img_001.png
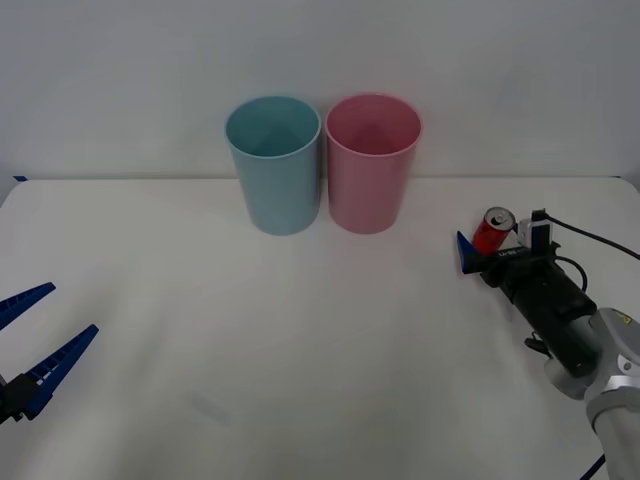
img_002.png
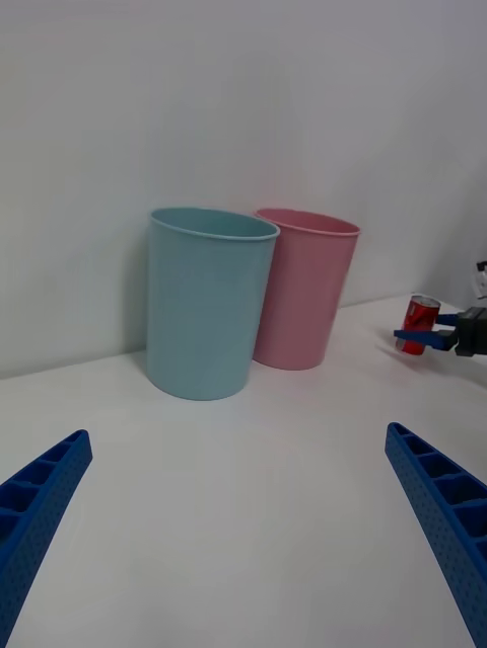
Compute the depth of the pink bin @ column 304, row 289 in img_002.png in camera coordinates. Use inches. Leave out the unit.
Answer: 22.3
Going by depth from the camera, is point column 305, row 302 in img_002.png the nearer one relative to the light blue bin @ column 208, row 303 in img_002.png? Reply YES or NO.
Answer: NO
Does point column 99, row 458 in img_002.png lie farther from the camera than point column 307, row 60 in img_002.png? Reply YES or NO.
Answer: NO
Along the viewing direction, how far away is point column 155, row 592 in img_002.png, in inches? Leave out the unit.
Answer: 11.3
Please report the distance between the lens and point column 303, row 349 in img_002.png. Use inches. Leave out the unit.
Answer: 24.2
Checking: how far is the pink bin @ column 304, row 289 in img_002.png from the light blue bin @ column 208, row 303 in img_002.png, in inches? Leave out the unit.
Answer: 6.6
